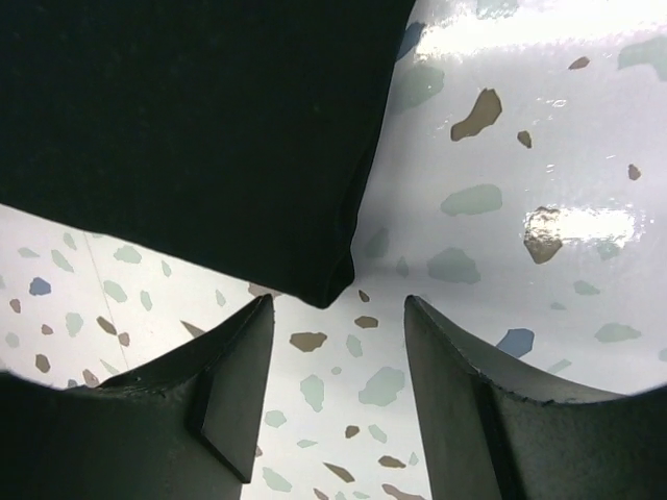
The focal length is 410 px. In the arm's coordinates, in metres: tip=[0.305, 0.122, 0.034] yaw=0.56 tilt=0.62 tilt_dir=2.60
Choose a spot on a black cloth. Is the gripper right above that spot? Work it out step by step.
Black cloth: at (202, 130)
Where the gripper would land: (356, 281)
Offset right in the image ≈ -0.060 m
Offset up in the image ≈ 0.061 m
Image right, in the arm's axes = (cos(yaw), sin(yaw)) = (cos(0.56), sin(0.56)) = (0.847, 0.531)
Image up, in the arm's axes = (-sin(yaw), cos(yaw)) = (-0.531, 0.847)
Move = offset right * image right + offset up * image up = -0.060 * (0.847, 0.531) + 0.061 * (-0.531, 0.847) = (-0.083, 0.020) m
New position = tip + move = (0.305, 0.122) + (-0.083, 0.020) = (0.222, 0.142) m
Length of the move = sqrt((-0.083)^2 + 0.020^2) = 0.085 m
Lined up (within 0.02 m)? 0.085 >= 0.02, so no
